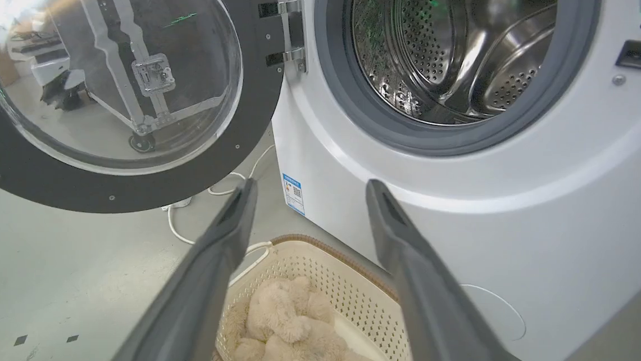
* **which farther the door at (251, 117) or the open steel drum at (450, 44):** open steel drum
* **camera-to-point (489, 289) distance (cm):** 42.1
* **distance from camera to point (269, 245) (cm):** 49.9
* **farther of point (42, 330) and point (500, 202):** point (42, 330)
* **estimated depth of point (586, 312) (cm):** 33.6
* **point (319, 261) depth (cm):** 51.1
